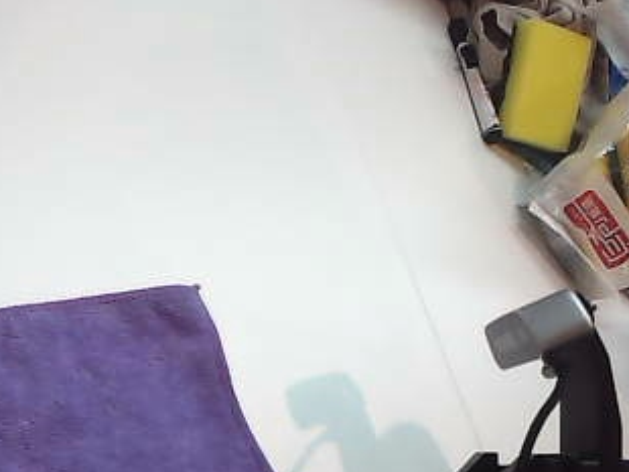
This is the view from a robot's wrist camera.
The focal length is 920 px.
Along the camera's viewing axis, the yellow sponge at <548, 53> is 0.824 m out.
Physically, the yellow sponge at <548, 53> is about 0.105 m in length.
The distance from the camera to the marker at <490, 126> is 0.832 m.
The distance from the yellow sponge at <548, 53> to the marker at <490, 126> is 0.080 m.
